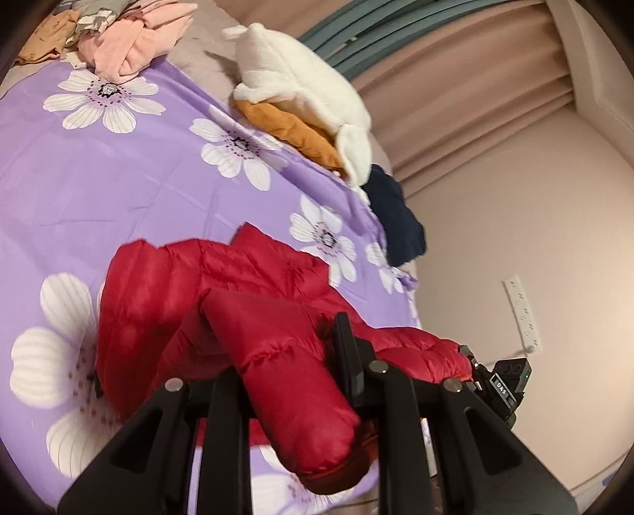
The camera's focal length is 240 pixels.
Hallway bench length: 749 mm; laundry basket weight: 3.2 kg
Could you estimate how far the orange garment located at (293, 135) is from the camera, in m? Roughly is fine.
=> ~0.50 meters
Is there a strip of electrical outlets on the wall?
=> Yes, a white strip of outlets is mounted on the wall.
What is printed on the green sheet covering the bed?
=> The sheet is purple rather than green, and it has large white flowers printed on it.
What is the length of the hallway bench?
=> The hallway bench is 749 mm long.
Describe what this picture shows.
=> A black gripper is in front of a red puffer jacket on a bed with a purple floral sheet, with other clothes piled along the far side and a pale wall behind.
